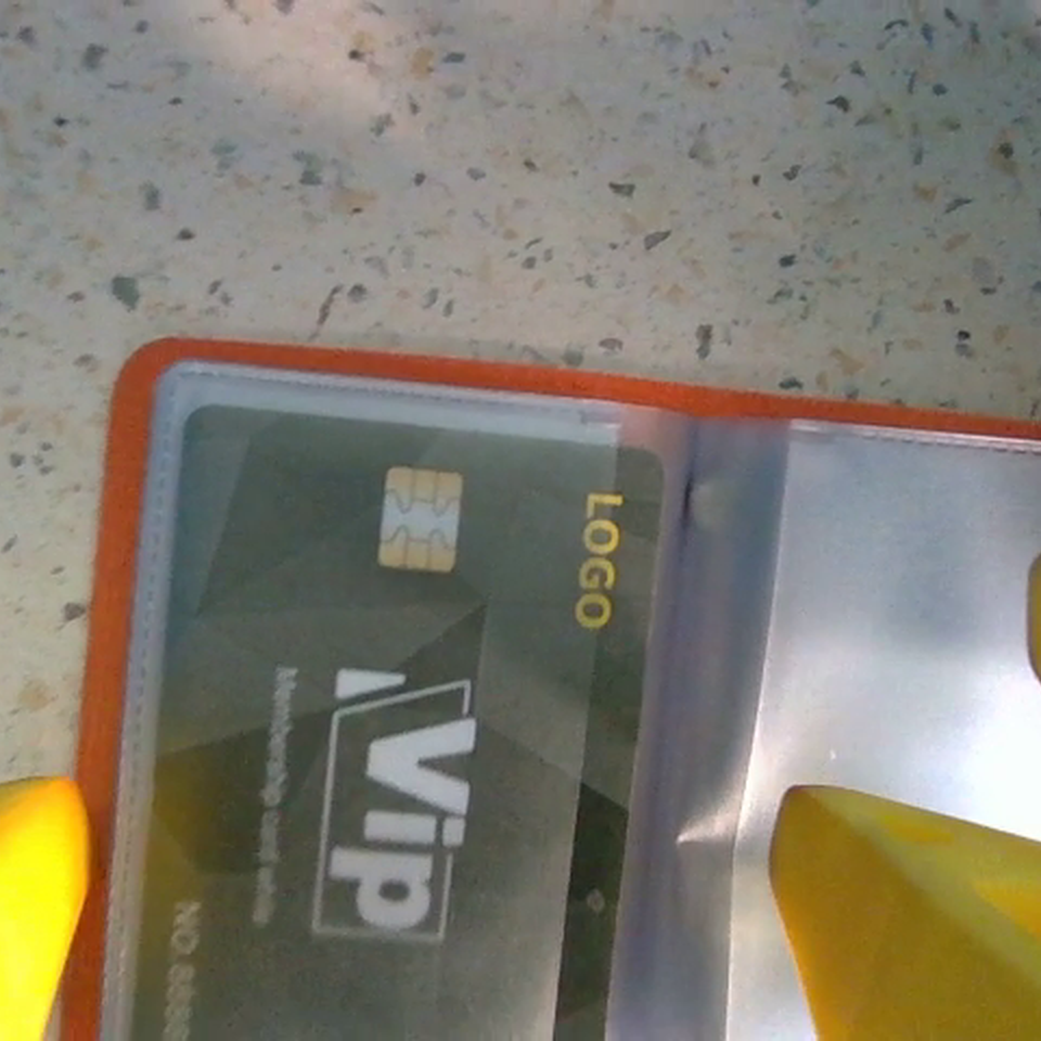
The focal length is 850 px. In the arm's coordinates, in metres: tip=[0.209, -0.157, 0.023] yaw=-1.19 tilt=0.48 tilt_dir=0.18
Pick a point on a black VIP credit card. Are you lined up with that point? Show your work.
Black VIP credit card: pixel (408, 606)
Going straight down, the gripper lands at: (423, 814)
Error right in the picture ≈ -0.001 m
Error up in the picture ≈ 0.024 m
Picture right, in the arm's axes = (cos(yaw), sin(yaw)) = (cos(-1.19), sin(-1.19)) = (0.372, -0.928)
Picture up, in the arm's axes = (-sin(yaw), cos(yaw)) = (0.928, 0.372)
Move = error right × picture right + error up × picture up = -0.001 × (0.372, -0.928) + 0.024 × (0.928, 0.372) = (0.022, 0.010) m
New position = tip + move = (0.209, -0.157) + (0.022, 0.010) = (0.231, -0.147) m
Length of the move = √(0.022² + 0.010²) = 0.024 m
Lined up (within 0.02 m)? 0.024 ≥ 0.02, so no
